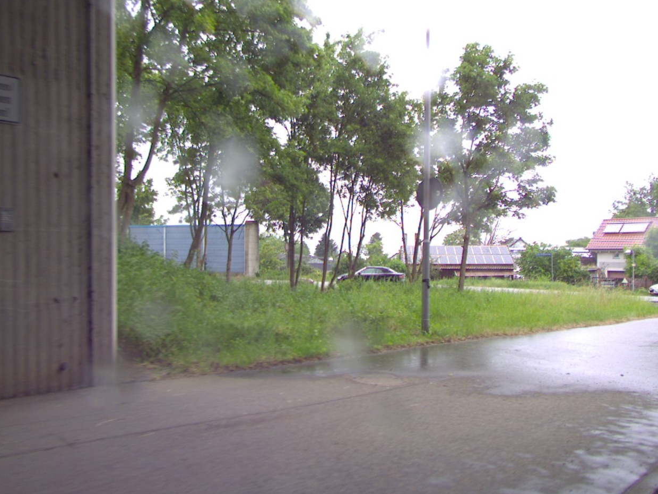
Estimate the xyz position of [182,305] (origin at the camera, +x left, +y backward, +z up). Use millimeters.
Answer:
(2312, -8137, -885)

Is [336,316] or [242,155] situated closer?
[336,316]

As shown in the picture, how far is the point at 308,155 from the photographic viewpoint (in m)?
16.7

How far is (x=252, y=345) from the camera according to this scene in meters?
7.14

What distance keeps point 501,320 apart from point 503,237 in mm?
50050

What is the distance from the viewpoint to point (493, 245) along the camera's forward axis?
52.3 meters

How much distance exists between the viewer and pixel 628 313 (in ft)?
51.1

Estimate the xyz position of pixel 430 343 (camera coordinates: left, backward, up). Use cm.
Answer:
(-170, -904, -158)

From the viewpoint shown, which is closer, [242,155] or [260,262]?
[242,155]

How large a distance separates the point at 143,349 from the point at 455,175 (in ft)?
54.6

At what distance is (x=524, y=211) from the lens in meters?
19.6

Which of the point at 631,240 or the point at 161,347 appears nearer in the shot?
the point at 161,347

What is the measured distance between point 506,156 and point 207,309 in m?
13.4

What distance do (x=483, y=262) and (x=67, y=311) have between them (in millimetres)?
48370

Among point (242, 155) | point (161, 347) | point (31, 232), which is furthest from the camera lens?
point (242, 155)

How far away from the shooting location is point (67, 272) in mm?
5173

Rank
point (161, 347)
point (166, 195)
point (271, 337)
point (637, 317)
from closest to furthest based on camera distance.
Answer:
1. point (161, 347)
2. point (271, 337)
3. point (637, 317)
4. point (166, 195)

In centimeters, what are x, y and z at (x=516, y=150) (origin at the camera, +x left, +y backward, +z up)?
(-689, -2025, 343)

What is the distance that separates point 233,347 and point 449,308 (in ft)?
20.6

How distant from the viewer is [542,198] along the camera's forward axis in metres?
19.0

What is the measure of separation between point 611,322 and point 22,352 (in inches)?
526

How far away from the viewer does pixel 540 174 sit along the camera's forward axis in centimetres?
1863

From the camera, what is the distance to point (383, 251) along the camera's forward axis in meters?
51.3
